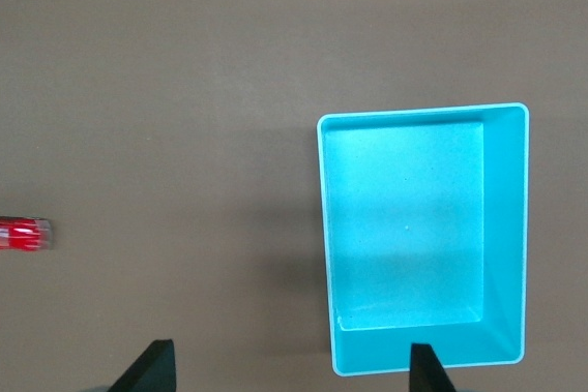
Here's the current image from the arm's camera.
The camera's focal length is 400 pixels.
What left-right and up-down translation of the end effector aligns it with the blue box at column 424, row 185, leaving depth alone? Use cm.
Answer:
15.8 centimetres right, 4.4 centimetres up
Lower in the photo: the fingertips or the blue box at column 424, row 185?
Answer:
the fingertips
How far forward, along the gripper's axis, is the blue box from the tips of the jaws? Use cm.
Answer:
40.2 centimetres
